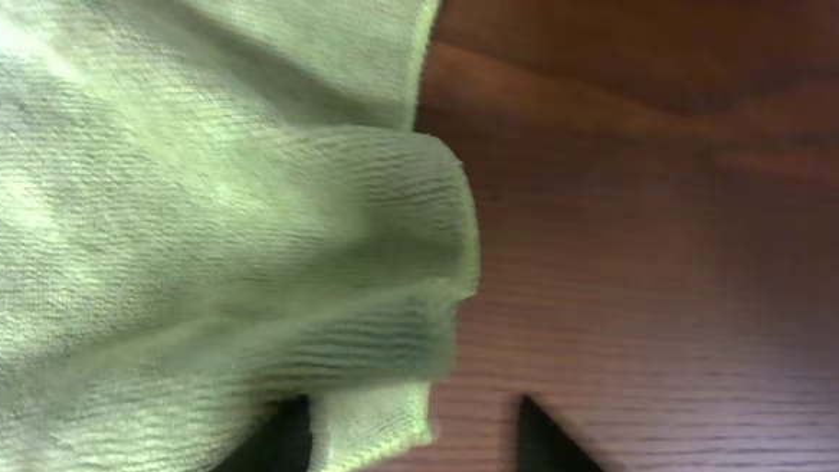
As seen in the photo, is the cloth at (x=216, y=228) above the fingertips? Yes.
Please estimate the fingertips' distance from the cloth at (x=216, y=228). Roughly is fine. 3 inches.
